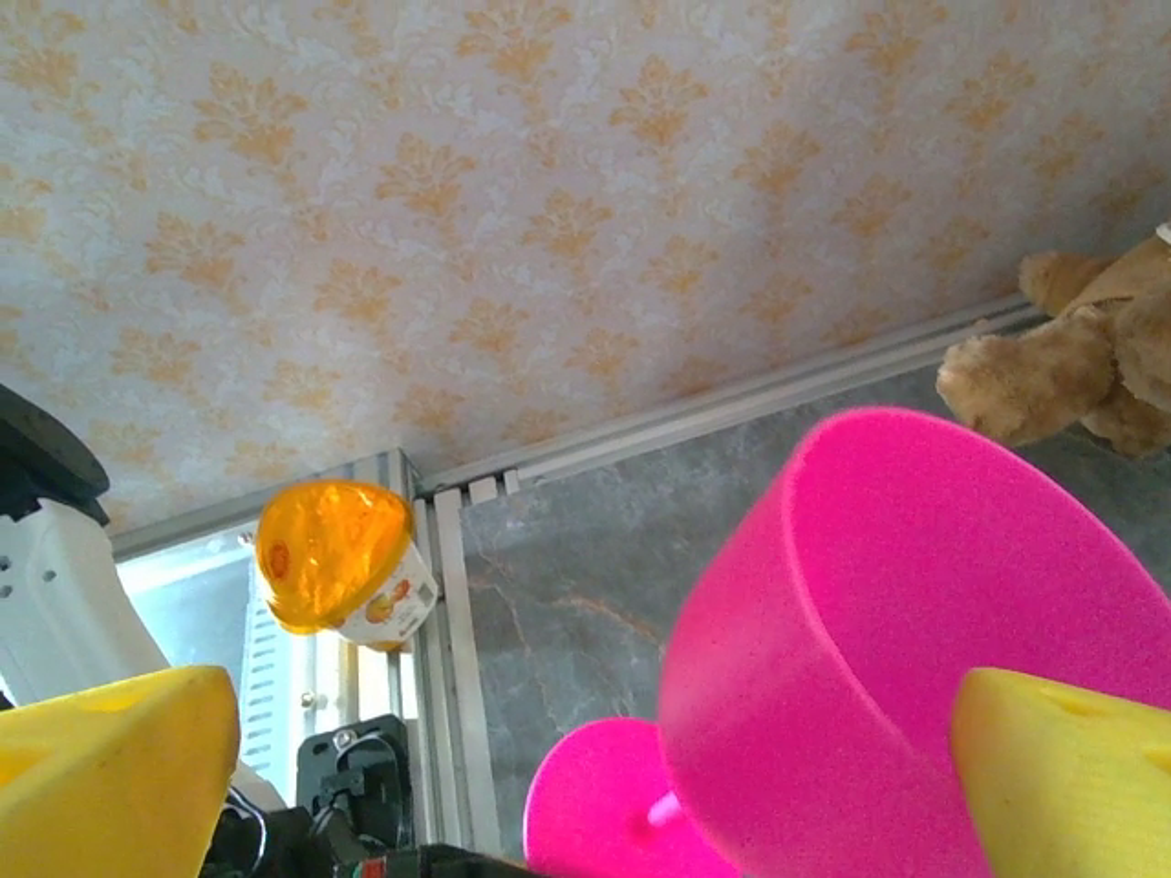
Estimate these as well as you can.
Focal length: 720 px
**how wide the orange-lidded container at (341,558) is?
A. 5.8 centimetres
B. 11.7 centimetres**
B

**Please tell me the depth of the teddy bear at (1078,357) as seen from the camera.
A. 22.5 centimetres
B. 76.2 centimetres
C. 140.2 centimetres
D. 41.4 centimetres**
D

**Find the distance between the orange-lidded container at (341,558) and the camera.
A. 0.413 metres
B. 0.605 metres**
A

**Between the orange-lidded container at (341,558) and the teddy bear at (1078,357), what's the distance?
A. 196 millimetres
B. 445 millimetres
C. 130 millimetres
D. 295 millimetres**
B

